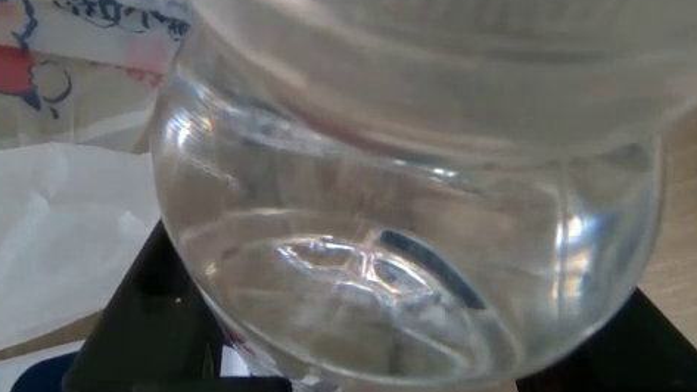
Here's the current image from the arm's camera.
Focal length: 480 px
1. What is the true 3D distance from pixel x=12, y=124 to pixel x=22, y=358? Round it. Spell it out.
twelve centimetres
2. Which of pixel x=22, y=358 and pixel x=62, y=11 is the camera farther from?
pixel x=62, y=11
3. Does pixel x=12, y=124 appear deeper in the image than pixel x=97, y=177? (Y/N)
Y
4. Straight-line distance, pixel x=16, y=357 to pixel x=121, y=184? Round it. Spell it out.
seven centimetres
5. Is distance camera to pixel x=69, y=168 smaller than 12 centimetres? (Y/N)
N
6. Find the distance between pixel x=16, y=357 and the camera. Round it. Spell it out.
fifteen centimetres
